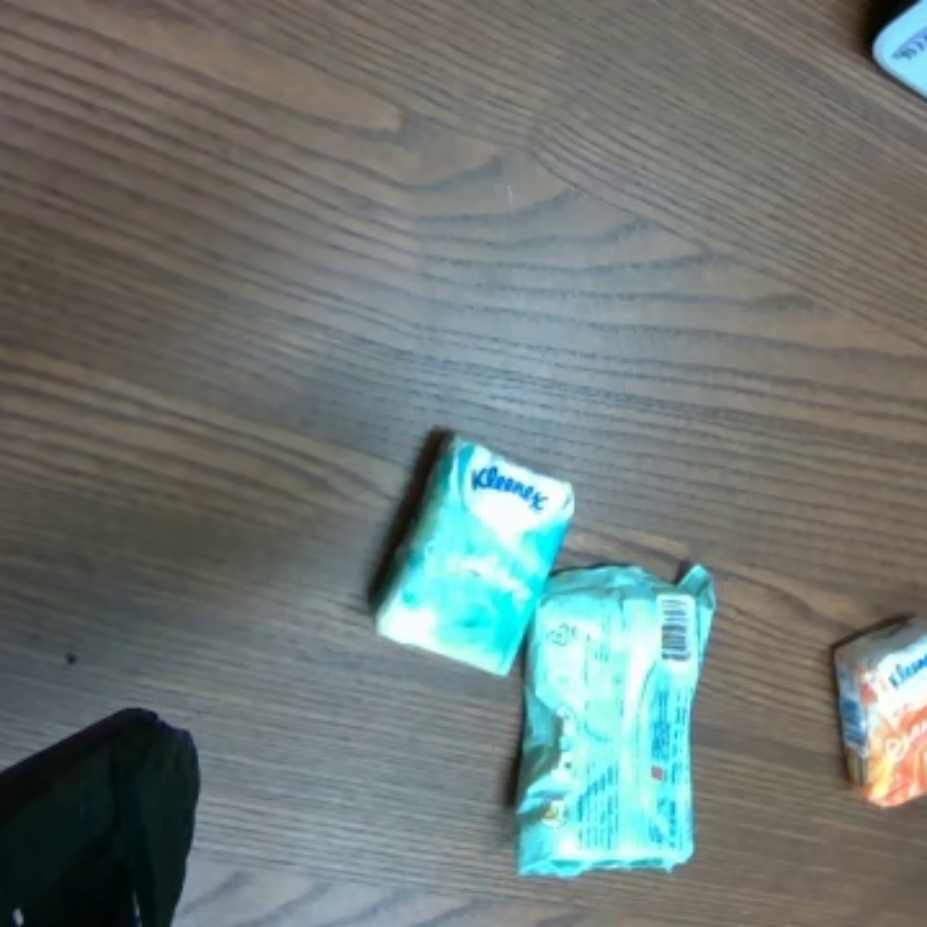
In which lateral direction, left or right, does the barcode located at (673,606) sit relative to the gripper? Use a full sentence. With respect to the fingers, the barcode located at (673,606) is located on the right.
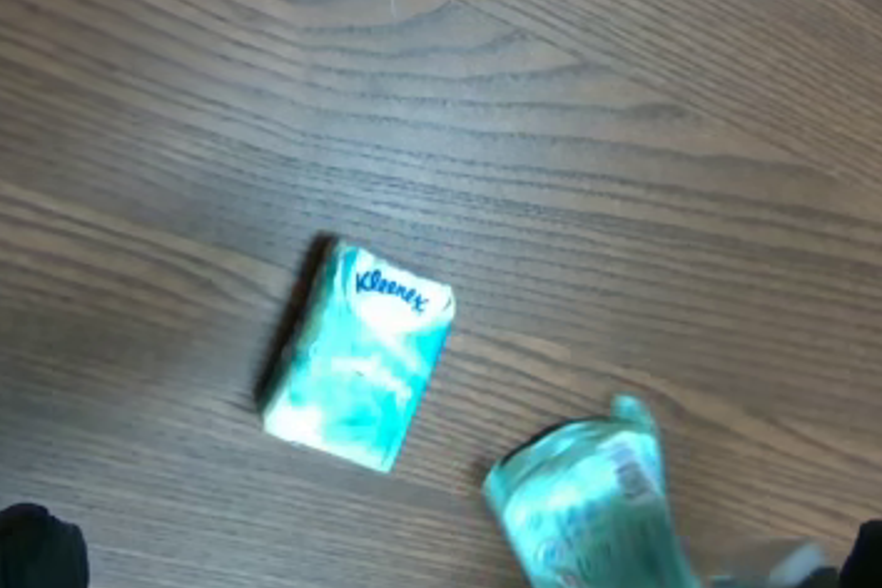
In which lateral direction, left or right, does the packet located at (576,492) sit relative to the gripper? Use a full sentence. With respect to the fingers, the packet located at (576,492) is located on the right.
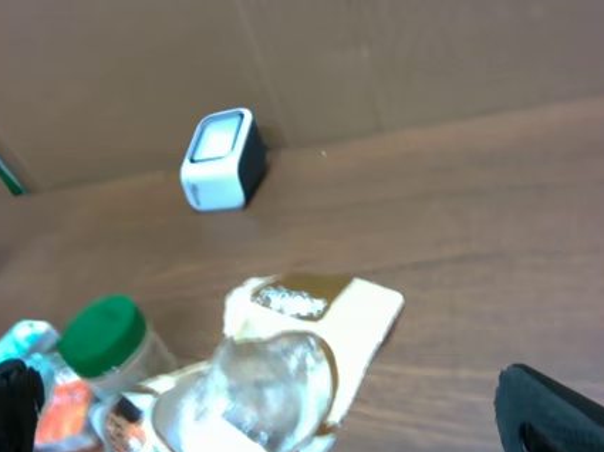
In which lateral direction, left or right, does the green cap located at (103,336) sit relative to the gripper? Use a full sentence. With respect to the fingers, the green cap located at (103,336) is located on the left.
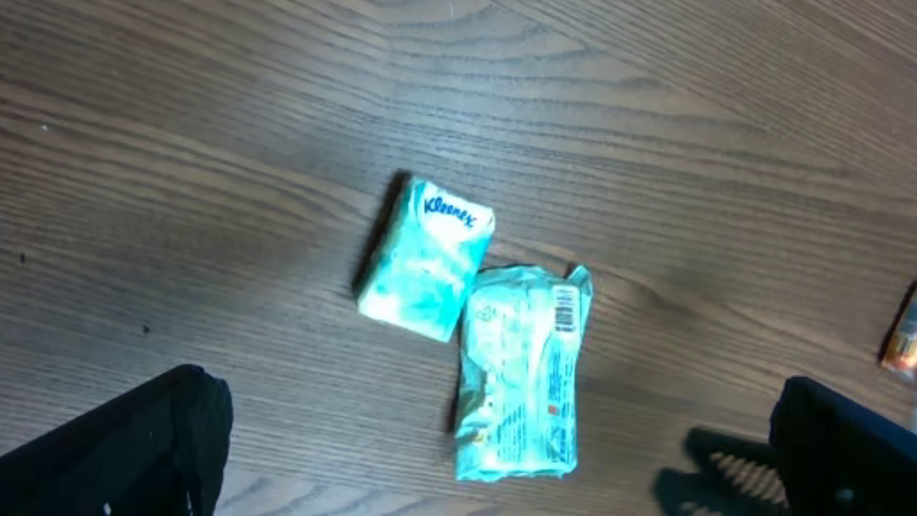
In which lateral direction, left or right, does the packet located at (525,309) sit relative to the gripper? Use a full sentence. With respect to the fingers, the packet located at (525,309) is located on the right.
